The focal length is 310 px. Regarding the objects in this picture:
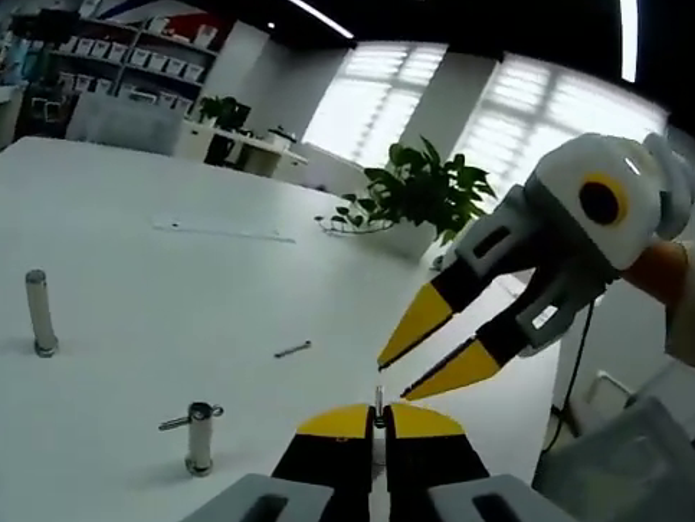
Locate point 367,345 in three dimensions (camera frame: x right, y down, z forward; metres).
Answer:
(0.025, 0.108, 0.376)

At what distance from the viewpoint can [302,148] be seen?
13.457 ft

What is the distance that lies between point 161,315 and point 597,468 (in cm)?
47.2

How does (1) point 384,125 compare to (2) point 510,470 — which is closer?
(2) point 510,470

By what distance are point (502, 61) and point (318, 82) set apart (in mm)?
2771

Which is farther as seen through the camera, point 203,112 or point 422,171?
point 203,112

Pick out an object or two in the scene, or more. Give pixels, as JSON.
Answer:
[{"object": "fitted cotter pin", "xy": [174, 420]}]

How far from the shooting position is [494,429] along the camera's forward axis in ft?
0.966

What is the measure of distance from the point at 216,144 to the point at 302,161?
1.175 metres

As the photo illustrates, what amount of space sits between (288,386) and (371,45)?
4539mm

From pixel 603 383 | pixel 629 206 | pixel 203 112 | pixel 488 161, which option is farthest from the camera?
pixel 203 112

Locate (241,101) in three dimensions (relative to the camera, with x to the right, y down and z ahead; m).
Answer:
(-1.914, -2.789, 4.593)

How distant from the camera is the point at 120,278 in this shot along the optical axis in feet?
0.886

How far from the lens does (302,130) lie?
13.637 feet

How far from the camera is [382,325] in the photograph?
17.40 inches

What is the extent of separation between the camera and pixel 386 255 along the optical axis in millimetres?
836

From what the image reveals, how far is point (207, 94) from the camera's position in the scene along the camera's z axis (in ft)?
13.561

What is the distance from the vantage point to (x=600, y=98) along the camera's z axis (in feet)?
5.335
